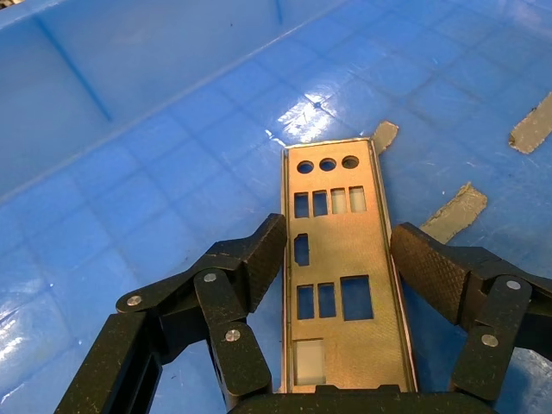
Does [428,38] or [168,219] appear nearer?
[168,219]

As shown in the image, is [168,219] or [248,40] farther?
[248,40]

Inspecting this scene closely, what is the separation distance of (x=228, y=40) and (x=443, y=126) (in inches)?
5.41

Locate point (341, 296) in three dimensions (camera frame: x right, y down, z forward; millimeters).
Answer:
(27, 37, 152)

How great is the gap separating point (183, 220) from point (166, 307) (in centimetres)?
8.0

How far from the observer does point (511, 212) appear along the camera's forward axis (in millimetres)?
149

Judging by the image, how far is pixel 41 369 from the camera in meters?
0.156

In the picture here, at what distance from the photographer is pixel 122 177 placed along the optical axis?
21.0 centimetres

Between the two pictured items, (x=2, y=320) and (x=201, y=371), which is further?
(x=2, y=320)

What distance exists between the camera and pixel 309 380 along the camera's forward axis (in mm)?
138

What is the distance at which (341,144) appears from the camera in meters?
0.188

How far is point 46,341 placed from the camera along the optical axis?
6.42 inches

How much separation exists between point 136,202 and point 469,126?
0.171m

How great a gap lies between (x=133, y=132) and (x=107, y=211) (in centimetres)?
5.6

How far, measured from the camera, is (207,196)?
189 millimetres

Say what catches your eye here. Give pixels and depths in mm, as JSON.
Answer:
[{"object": "punched plate", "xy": [343, 260], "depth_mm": 160}]

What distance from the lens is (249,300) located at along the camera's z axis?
0.409 feet

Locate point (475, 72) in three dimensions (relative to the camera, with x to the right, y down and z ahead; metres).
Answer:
(0.109, -0.074, 0.197)
